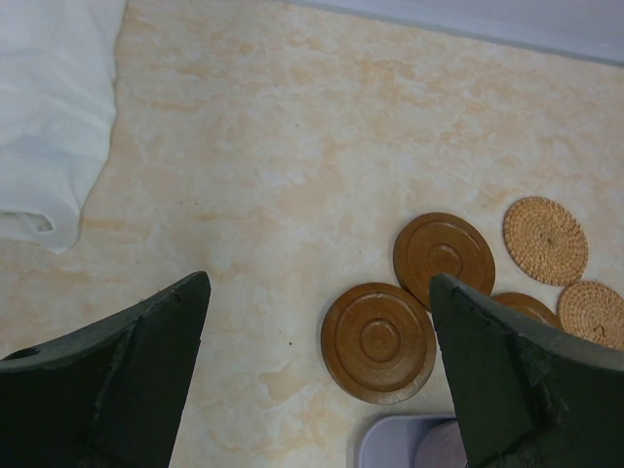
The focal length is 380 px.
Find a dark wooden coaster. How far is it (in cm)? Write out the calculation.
Location: (519, 301)
Edges: (502, 293), (559, 320)
Size in pixels = √((559 − 502)² + (320 − 293)²) = 63 px
True size ≈ 6.7 cm
Depth = focal length × true size ÷ size in pixels = 380 × 6.7 ÷ 63 = 40.4 cm
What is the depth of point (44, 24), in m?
0.371
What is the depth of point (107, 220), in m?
0.350
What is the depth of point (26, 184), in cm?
32.1
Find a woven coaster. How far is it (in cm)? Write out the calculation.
Location: (544, 238)
Edges: (512, 207), (580, 275)
Size in pixels = √((580 − 512)² + (275 − 207)²) = 96 px
True size ≈ 10.6 cm
Depth = focal length × true size ÷ size in pixels = 380 × 10.6 ÷ 96 = 42.0 cm
